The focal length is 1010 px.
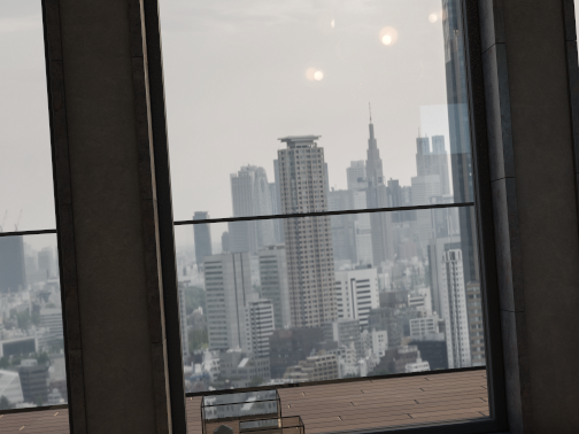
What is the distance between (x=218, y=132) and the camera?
468cm

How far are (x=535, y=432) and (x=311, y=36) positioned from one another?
2075mm

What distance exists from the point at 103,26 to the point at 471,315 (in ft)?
6.85

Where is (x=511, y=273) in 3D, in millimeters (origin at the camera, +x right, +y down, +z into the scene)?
(986, 253, 4432)

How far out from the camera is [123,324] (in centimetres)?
435

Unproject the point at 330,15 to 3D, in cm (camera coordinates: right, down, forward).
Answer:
(19, -93, 472)

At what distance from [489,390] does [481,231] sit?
76 cm

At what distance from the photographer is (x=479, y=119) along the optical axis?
15.4 ft

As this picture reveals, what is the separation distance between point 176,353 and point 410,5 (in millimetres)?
1934

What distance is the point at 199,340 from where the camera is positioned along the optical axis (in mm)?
4637

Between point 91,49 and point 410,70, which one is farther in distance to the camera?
point 410,70

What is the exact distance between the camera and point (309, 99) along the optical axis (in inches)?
185

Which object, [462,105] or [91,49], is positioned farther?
[462,105]

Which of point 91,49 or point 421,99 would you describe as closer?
point 91,49

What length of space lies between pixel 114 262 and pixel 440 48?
1789 mm

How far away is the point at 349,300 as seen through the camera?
4.68 m

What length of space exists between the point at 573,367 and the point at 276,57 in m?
1.96

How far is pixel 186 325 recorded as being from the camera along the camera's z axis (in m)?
4.64

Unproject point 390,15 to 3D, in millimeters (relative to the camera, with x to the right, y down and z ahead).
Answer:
(472, -945, 4743)

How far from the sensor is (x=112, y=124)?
14.4 ft

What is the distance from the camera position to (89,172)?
437cm
